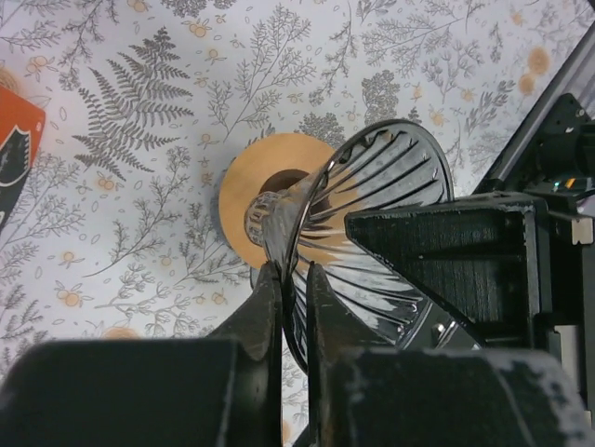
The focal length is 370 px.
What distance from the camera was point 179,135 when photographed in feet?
1.227

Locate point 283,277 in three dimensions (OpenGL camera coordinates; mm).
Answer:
(-7, -20, -134)

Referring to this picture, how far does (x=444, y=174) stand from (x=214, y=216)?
0.257m

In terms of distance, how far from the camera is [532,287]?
152 mm

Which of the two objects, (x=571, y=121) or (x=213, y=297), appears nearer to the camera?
(x=213, y=297)

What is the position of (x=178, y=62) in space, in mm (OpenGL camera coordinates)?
(-128, 165, -369)

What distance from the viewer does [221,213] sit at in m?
0.286

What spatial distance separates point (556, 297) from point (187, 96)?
356mm

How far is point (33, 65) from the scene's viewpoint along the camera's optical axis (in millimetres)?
332

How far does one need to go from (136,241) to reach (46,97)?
0.156 m

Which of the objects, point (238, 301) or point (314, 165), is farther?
point (238, 301)

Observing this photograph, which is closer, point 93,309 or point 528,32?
point 93,309

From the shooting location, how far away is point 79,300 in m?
0.354

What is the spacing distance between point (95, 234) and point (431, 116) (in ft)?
1.353

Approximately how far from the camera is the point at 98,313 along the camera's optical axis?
14.17 inches

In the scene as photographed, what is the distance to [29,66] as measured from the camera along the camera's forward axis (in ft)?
1.085

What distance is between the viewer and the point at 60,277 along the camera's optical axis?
1.143ft
